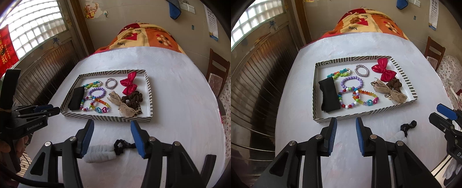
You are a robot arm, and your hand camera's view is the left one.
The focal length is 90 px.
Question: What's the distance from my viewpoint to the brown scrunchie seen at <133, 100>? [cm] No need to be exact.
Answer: Roughly 28 cm from the viewpoint.

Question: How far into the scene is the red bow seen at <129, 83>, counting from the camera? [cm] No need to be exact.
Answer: About 33 cm from the camera.

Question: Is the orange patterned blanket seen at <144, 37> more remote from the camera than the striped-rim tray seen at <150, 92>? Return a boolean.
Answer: true

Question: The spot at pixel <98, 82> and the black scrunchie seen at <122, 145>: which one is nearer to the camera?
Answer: The black scrunchie seen at <122, 145> sits closer.

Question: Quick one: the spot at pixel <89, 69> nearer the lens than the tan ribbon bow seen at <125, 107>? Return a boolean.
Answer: false

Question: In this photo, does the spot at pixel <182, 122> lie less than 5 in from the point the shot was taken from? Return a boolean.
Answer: false

